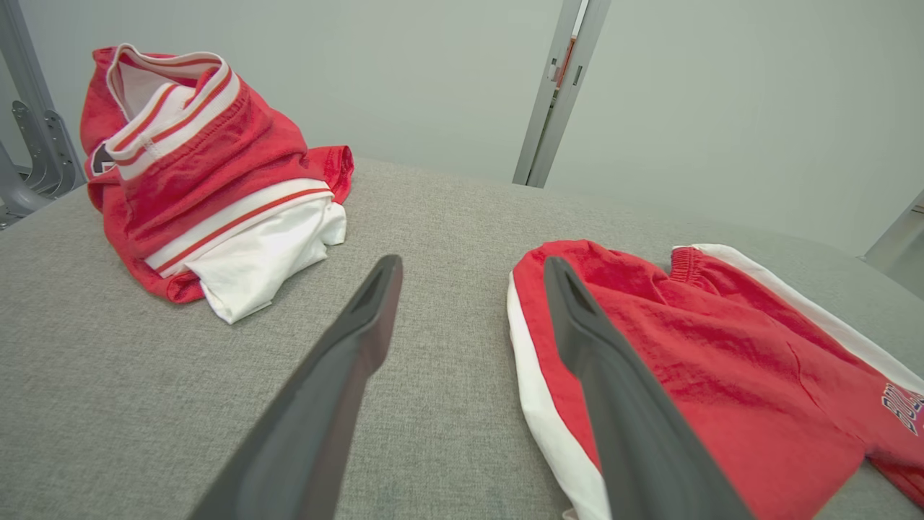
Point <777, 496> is 0.020 metres above the table.
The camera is 0.188 metres above the table.
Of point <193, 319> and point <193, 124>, point <193, 319> is lower.
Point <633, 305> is 0.040 metres above the table.
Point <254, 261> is 0.025 metres above the table.
